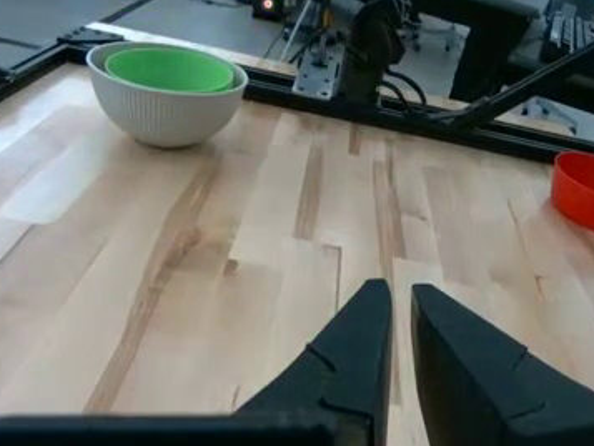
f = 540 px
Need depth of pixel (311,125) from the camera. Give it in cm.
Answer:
About 66 centimeters.
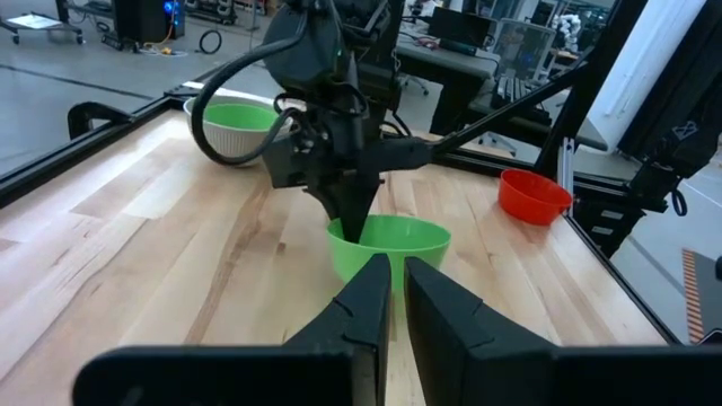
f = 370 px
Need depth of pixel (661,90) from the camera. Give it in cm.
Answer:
About 343 centimeters.
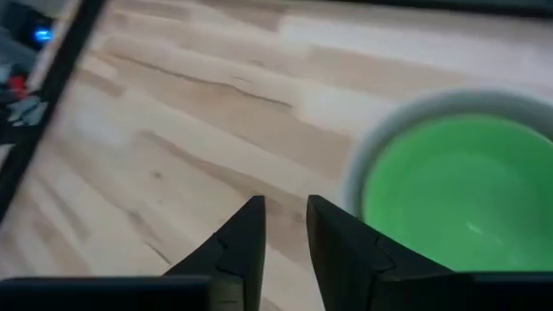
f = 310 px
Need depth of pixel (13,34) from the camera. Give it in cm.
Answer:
About 181 centimeters.
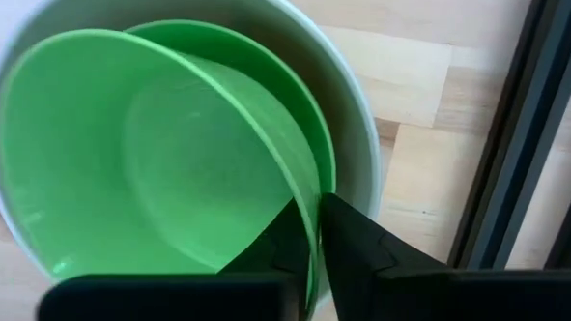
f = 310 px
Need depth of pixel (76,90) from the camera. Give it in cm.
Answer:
About 12 centimeters.
